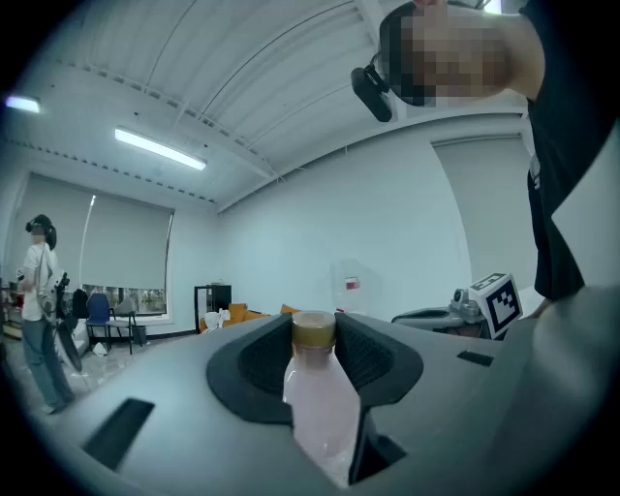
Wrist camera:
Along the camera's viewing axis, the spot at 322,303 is 162.9 centimetres out.
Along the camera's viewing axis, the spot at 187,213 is 267.1 centimetres out.
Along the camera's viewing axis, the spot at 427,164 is 120.1 centimetres out.
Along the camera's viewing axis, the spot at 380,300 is 130.6 centimetres out.
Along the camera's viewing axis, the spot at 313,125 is 151.1 centimetres out.
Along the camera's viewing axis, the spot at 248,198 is 281.5 centimetres out.
